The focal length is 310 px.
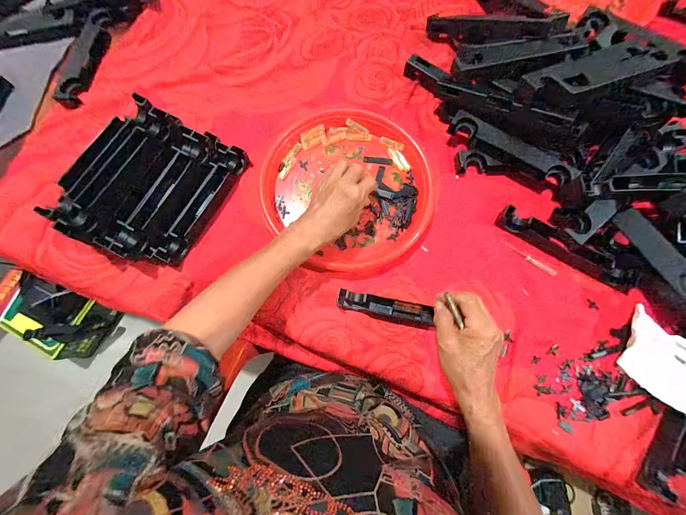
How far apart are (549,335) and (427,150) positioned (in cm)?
33.0

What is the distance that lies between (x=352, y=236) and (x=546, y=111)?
1.036 ft

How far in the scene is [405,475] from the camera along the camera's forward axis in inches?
10.85

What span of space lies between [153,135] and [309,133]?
21.7cm

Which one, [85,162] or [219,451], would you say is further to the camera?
[85,162]

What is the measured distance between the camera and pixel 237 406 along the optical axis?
0.49 m

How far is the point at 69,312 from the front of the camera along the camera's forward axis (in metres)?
0.86

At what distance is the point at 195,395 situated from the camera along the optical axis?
0.926ft

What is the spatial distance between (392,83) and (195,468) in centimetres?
58.5

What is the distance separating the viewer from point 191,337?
0.30 m

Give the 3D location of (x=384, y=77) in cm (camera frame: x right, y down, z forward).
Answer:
(7.2, -31.2, 53.4)

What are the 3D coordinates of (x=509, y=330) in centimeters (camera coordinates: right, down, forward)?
(23.2, 10.1, 42.8)

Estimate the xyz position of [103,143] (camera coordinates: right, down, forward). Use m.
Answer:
(-0.306, -0.145, 0.391)

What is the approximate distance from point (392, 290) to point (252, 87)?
0.42m

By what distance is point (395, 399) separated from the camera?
1.534 ft

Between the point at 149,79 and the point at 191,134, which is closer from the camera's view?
the point at 191,134

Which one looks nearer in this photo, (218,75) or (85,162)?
(85,162)

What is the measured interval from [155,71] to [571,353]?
789 millimetres

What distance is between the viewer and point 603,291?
450 millimetres

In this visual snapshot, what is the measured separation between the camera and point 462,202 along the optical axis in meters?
0.48

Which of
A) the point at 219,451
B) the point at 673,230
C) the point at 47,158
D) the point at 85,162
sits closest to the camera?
the point at 219,451

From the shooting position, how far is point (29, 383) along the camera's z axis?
3.625ft

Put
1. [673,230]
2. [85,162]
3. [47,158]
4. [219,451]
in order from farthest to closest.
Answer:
[47,158], [673,230], [85,162], [219,451]
